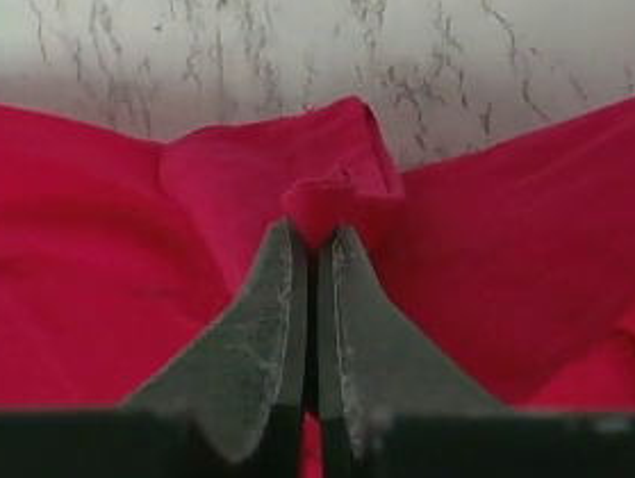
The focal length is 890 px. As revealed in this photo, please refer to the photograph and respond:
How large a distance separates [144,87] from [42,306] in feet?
0.373

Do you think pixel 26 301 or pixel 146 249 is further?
pixel 26 301

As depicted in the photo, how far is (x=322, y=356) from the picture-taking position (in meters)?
0.098

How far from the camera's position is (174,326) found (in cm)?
36.5

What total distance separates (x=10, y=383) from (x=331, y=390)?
14.75 inches

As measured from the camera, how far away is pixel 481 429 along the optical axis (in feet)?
0.114

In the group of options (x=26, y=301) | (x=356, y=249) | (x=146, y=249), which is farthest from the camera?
(x=26, y=301)

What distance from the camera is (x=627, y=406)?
0.804 feet

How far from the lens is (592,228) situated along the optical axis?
8.97 inches

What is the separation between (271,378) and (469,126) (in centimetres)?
21.0

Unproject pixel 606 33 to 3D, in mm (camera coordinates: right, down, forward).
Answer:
(85, -60, 255)

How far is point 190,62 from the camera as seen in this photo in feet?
1.178

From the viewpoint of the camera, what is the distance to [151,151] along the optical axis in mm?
361

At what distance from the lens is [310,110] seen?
319mm

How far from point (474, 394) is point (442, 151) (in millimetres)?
213

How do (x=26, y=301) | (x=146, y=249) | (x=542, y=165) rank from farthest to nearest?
(x=26, y=301) > (x=146, y=249) > (x=542, y=165)

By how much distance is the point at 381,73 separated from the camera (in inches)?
11.95

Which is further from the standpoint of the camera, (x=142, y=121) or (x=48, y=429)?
(x=142, y=121)

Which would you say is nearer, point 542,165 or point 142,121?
point 542,165

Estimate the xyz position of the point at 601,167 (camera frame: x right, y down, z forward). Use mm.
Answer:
(74, -19, 231)

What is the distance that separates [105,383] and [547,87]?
226 millimetres

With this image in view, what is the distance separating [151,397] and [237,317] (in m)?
0.023

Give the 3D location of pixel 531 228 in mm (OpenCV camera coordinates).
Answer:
(56, -3, 233)
